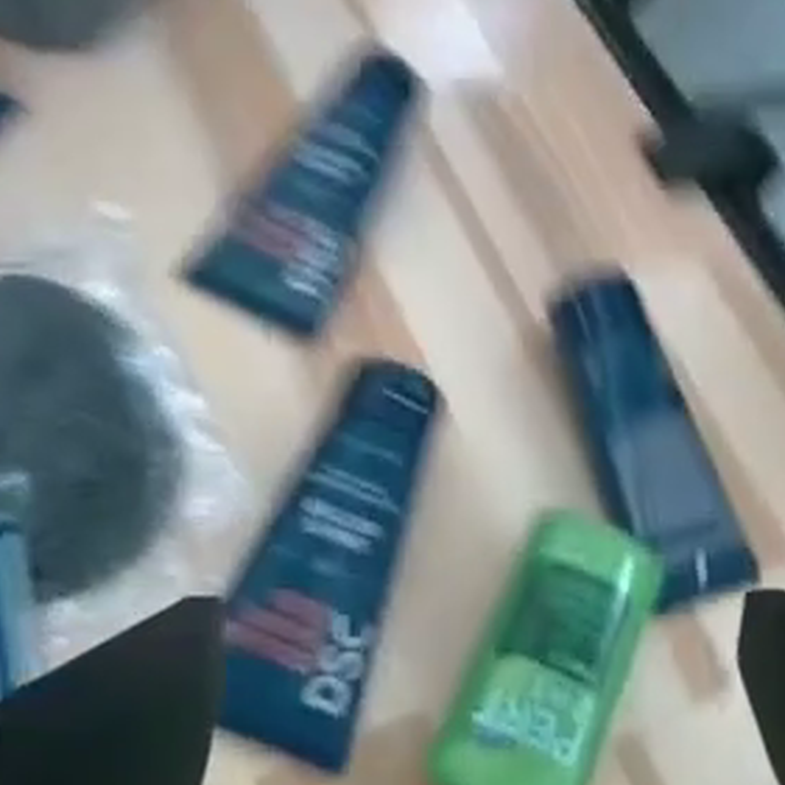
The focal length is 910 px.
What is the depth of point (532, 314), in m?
0.311
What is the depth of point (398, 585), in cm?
25.3
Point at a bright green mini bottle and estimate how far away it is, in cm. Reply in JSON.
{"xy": [532, 699], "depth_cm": 21.7}
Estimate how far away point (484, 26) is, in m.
0.383
